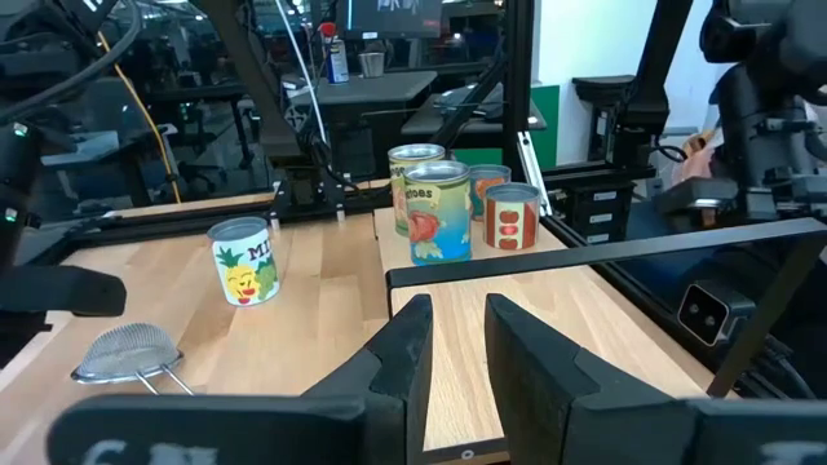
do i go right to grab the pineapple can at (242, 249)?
No.
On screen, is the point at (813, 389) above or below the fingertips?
Below.
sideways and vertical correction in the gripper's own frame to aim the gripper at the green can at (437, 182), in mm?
right 8; down 33
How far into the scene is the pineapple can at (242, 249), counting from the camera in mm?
454
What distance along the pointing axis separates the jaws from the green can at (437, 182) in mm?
297
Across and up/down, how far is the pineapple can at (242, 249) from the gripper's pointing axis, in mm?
left 202; down 113
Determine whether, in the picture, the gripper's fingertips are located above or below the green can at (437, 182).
Below.
